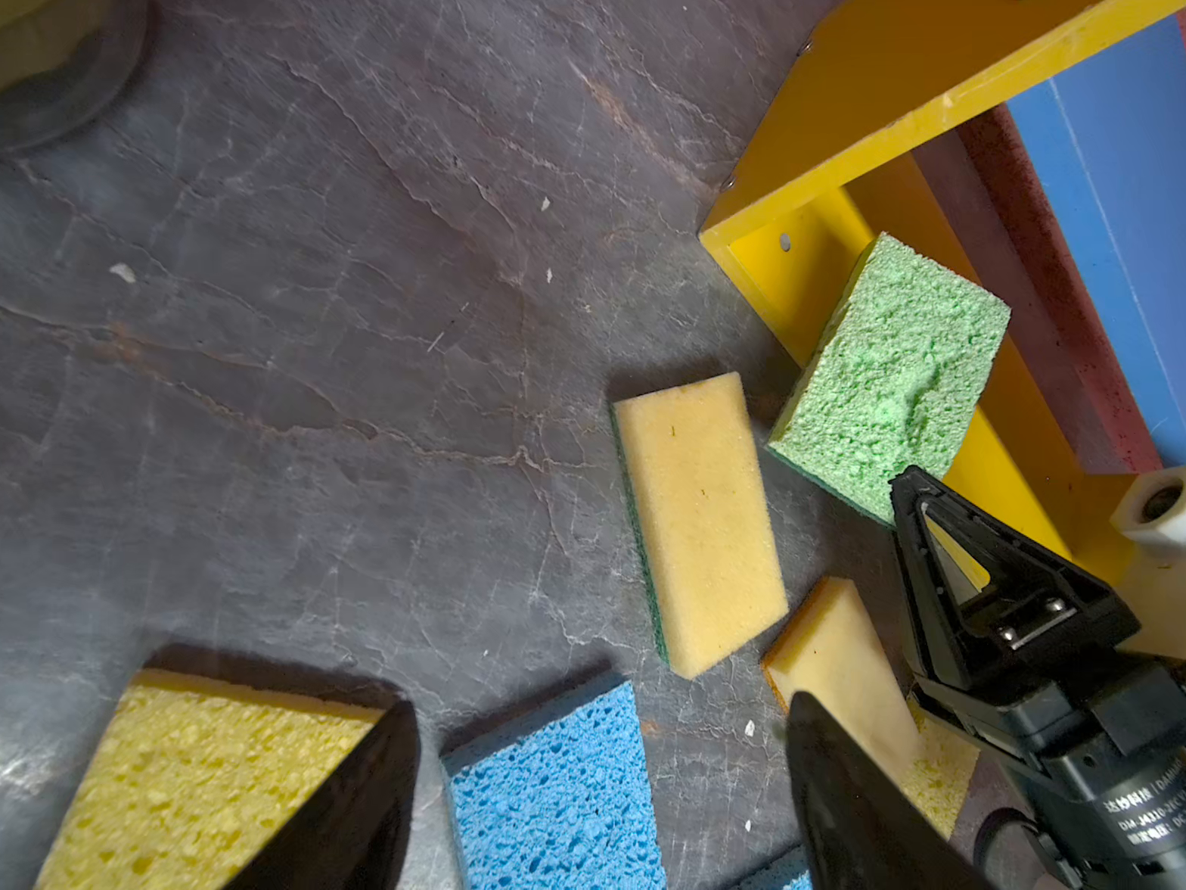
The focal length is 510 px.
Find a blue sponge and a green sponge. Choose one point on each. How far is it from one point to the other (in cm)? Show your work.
Blue sponge: at (551, 781), depth ≈ 18.8 cm
Green sponge: at (889, 390), depth ≈ 23.0 cm
Offset across the image ≈ 20.2 cm
Depth offset = 23.0 - 18.8 = 4.2 cm
Straight-line distance = √(offset across the image² + depth offset²) = √(20.2² + 4.2²) = 20.6 cm
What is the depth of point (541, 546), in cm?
21.0
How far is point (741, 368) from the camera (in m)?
0.281
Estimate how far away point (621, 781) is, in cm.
20.5
